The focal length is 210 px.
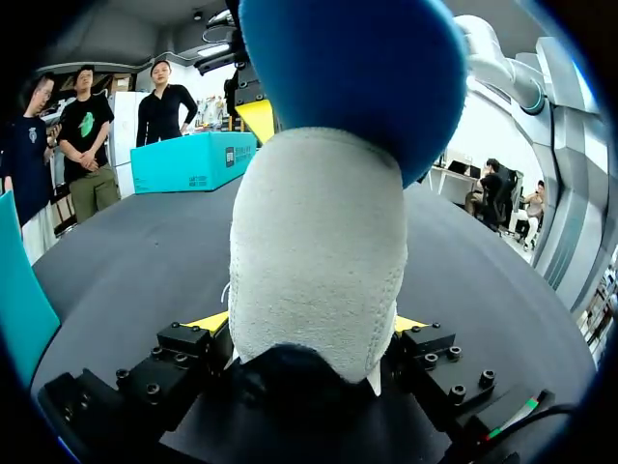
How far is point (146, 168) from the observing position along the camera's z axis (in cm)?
40.6

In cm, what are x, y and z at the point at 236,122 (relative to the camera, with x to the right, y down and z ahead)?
(-95.1, -152.3, 229.4)

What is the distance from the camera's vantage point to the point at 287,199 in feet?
0.167

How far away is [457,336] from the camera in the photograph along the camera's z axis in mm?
117

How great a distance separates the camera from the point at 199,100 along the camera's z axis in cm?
256.5

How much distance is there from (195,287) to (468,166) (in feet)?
12.122

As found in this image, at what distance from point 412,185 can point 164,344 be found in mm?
767

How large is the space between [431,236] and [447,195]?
3.607 meters

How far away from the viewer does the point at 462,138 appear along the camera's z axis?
2.504 meters

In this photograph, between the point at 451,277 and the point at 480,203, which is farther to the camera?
the point at 480,203

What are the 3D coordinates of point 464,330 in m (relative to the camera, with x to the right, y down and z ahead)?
(0.134, 0.079, 0.121)

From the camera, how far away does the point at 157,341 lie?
10.2 centimetres

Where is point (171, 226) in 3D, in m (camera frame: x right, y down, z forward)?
(-0.208, -0.015, 0.262)

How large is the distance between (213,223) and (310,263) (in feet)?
0.879

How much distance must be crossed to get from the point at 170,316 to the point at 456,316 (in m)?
0.241

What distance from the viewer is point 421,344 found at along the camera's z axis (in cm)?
6.1

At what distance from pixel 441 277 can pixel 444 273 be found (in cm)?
1.4

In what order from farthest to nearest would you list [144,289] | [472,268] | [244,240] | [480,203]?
1. [480,203]
2. [472,268]
3. [144,289]
4. [244,240]

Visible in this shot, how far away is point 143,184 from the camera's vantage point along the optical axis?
1.399ft

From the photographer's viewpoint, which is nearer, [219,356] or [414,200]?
[219,356]

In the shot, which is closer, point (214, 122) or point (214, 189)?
point (214, 189)

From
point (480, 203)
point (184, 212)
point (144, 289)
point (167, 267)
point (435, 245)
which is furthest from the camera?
point (480, 203)

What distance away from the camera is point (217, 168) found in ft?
1.455
